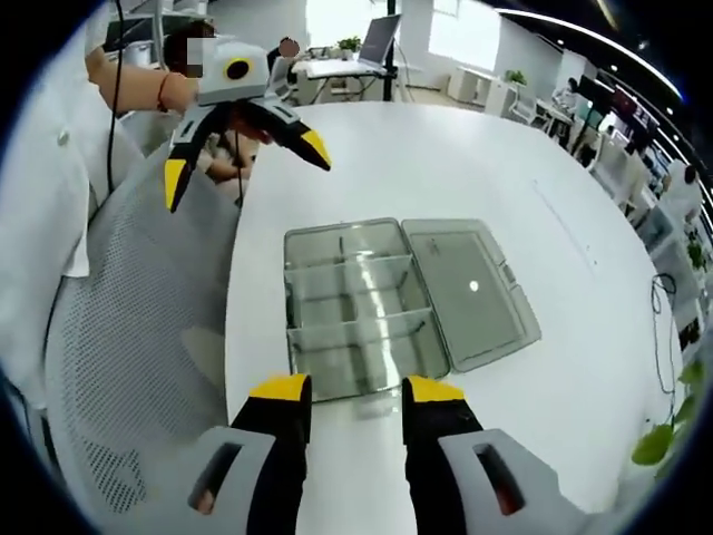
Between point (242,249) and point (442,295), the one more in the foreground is point (442,295).
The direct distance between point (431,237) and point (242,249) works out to 9 inches.
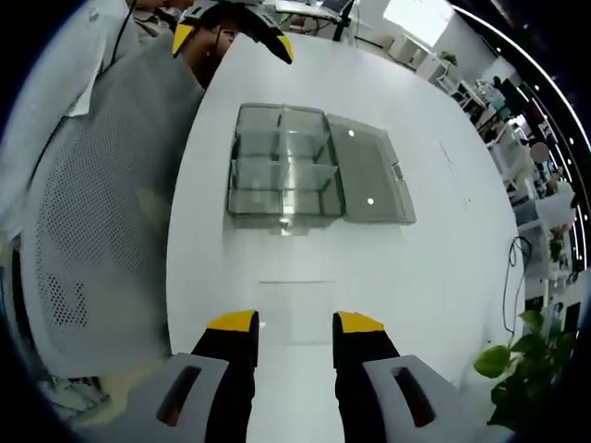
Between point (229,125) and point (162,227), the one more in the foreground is point (162,227).
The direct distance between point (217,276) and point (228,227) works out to 2 inches.
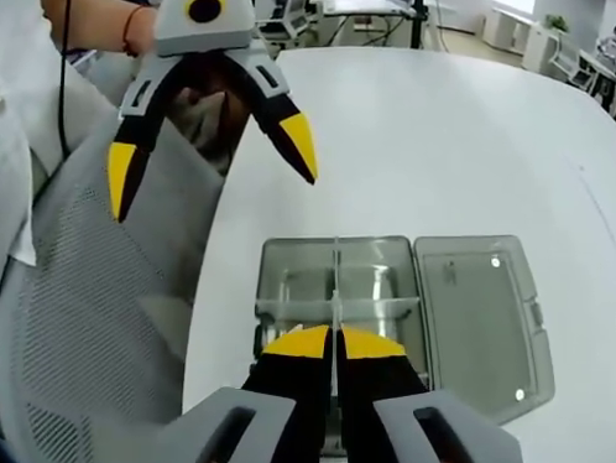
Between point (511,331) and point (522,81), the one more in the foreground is point (511,331).
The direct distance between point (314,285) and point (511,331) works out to 7 inches.
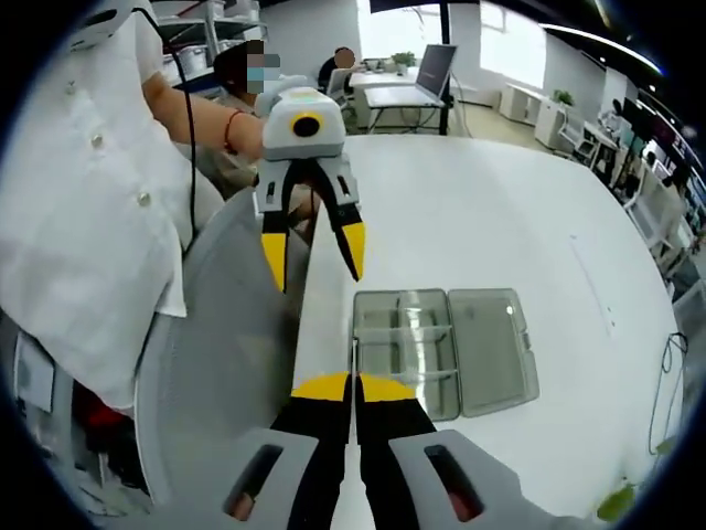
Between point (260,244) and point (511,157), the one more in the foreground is point (260,244).
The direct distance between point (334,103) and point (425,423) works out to 9 inches.
